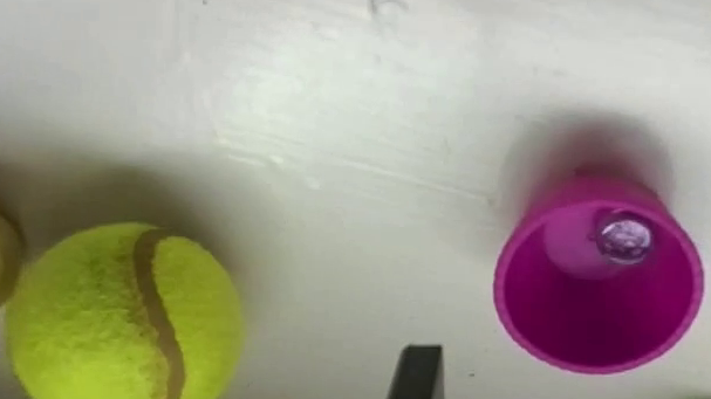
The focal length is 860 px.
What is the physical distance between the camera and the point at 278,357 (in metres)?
0.309

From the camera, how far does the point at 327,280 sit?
0.951 feet

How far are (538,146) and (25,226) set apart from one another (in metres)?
0.167

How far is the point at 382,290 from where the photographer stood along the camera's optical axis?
0.287m

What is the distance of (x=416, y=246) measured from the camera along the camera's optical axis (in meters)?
0.277

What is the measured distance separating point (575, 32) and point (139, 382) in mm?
153

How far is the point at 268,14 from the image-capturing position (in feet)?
0.821

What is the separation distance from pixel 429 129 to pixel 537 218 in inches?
1.85

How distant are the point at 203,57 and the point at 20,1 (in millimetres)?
50

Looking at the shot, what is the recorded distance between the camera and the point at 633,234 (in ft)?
0.836

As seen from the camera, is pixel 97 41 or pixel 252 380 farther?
pixel 252 380

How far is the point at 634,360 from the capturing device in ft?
0.793

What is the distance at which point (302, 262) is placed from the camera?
0.288 meters

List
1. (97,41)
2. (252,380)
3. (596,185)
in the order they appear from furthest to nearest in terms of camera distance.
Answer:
1. (252,380)
2. (97,41)
3. (596,185)

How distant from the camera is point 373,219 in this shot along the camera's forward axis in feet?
0.903

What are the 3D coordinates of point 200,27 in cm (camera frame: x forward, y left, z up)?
(25.6, 4.1, 4.7)

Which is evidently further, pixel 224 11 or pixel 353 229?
pixel 353 229

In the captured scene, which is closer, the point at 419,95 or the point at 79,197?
the point at 419,95

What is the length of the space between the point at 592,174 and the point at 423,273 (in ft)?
0.213

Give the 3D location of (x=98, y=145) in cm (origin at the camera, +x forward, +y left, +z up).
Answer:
(28.1, 7.5, 1.6)

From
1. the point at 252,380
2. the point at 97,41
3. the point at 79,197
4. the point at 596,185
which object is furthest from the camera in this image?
the point at 252,380

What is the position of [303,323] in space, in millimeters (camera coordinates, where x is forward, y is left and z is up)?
(300, 17, -43)

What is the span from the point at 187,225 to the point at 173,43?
0.060 m
